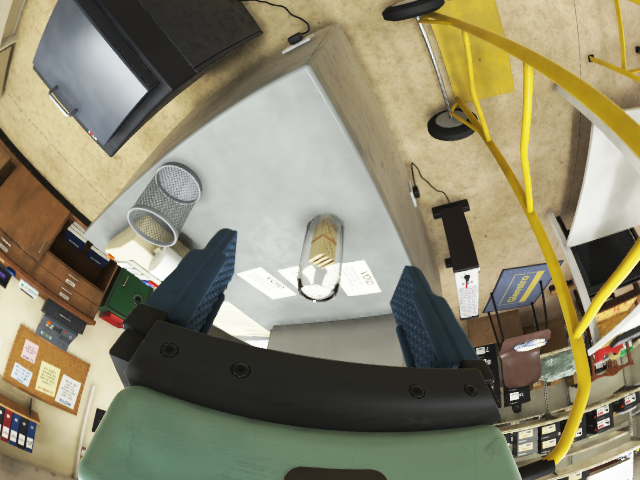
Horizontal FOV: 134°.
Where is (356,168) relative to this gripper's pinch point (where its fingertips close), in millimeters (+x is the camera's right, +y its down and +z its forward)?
(47, -108, 185)

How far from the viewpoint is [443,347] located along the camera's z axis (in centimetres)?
9.1

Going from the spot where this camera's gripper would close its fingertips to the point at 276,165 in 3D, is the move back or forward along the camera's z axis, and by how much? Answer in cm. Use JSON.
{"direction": "forward", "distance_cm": 19.5}

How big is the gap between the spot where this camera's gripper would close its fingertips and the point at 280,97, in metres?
0.21

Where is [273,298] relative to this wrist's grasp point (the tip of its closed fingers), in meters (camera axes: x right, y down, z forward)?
(-0.116, 0.130, 0.514)

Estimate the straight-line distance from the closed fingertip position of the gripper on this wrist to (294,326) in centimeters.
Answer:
68.6

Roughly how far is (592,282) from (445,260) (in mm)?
971

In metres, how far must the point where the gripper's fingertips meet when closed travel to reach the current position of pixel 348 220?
0.27

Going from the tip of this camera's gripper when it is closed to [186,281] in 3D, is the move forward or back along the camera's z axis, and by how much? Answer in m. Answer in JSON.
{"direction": "back", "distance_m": 0.060}

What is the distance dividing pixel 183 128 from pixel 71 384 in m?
2.78

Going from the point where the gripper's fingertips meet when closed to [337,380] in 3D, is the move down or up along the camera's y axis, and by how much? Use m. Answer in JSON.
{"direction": "down", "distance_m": 0.016}

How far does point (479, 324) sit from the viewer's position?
232.2 cm

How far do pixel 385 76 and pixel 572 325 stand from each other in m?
0.95

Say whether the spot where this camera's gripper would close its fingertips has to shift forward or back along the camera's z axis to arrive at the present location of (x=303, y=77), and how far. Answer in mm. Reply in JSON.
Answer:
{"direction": "forward", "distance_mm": 97}

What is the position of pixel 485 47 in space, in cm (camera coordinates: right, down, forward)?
(59.1, -68.7, 67.6)

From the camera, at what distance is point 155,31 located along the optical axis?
353 mm

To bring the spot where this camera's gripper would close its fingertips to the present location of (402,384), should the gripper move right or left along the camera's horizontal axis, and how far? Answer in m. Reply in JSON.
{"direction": "right", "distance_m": 0.022}

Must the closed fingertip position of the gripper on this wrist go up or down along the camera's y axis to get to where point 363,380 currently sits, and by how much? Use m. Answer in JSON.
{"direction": "down", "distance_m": 0.017}

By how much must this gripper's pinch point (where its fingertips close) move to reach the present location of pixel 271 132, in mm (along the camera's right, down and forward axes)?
(-58, -146, 156)

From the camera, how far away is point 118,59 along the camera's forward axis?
0.982 feet
